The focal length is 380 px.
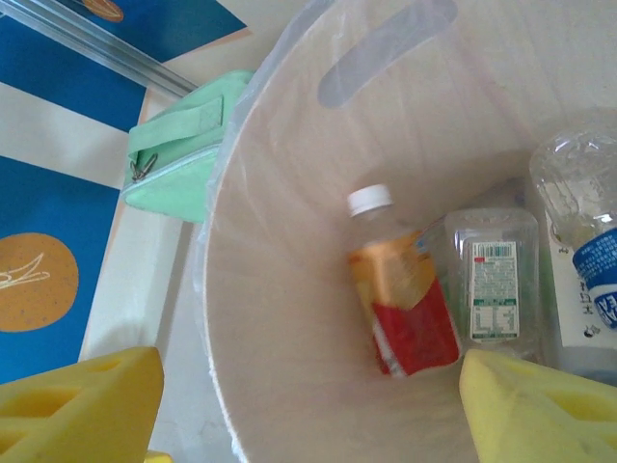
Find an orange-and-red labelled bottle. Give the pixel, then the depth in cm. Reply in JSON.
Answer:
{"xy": [400, 289], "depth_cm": 25.5}

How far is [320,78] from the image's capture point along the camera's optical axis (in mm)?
215

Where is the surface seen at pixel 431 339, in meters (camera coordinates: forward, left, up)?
(0.255, -0.084, -0.073)

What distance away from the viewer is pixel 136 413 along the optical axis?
0.267 ft

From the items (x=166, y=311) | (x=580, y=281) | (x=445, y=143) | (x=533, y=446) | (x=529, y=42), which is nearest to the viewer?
(x=533, y=446)

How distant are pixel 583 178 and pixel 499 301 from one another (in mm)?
97

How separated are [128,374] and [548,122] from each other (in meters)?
0.293

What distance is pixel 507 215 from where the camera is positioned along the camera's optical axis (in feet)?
0.852

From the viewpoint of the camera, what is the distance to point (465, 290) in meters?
0.259

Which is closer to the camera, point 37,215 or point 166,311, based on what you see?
point 37,215

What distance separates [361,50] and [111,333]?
2.343 ft

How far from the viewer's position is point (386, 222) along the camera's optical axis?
0.289m

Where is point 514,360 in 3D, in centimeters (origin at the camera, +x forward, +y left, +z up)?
(8.4, -4.7, -2.9)

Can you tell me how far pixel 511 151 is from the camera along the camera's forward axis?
304 millimetres

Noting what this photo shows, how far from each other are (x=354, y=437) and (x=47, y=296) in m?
0.626

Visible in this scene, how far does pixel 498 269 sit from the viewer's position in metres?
0.247

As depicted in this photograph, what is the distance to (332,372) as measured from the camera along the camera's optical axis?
244 mm

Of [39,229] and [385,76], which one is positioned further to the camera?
[39,229]

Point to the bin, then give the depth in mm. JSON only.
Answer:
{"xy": [280, 251], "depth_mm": 246}

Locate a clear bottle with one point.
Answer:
(492, 280)
